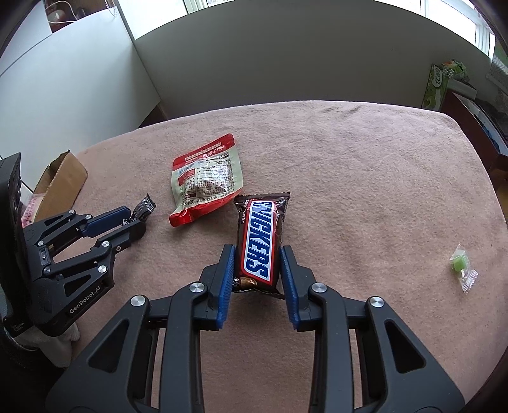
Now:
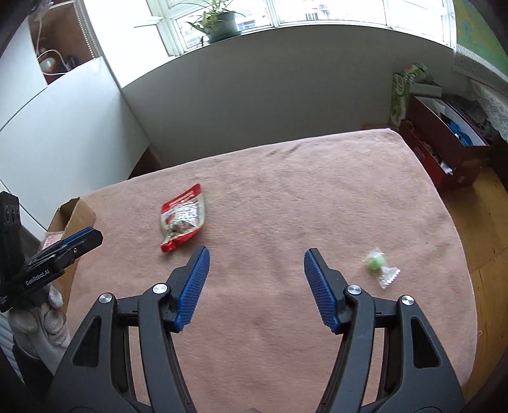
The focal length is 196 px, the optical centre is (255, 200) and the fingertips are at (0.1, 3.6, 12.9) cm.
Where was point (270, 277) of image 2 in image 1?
[344, 277]
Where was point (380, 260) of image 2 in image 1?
[465, 260]
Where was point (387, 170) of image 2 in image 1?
[453, 157]
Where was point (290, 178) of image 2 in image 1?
[356, 142]
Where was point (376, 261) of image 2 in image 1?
[462, 260]
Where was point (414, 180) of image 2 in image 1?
[476, 174]
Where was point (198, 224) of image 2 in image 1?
[231, 187]
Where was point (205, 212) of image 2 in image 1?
[241, 171]
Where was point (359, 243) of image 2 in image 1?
[441, 236]
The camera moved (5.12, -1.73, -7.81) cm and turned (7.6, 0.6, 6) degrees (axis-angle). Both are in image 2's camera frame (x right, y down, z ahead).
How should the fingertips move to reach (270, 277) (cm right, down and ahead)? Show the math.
In image 1: (344, 277)
Lens distortion: too large to triangulate
Depth by eye ≈ 18.7 cm
Right of the camera ≈ 1.5 cm
Down from the camera ≈ 7.8 cm
Offset = (right, down, depth) - fingertips = (1.5, 7.8, 18.7) - (0.1, 3.6, 12.9) = (1.4, 4.2, 5.8) cm
Is that point where the fingertips would close? no
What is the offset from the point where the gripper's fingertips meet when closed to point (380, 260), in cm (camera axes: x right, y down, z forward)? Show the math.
In image 1: (465, 260)
Lens distortion: too large to triangulate
Depth by eye ≈ 15.3 cm
Right of the camera ≈ 12.0 cm
Down from the camera ≈ 5.7 cm
Offset = (right, down, depth) - fingertips = (12.0, 5.7, 15.3) - (0.1, 3.6, 12.9) = (11.9, 2.1, 2.4) cm
Is that point where the fingertips would close? no
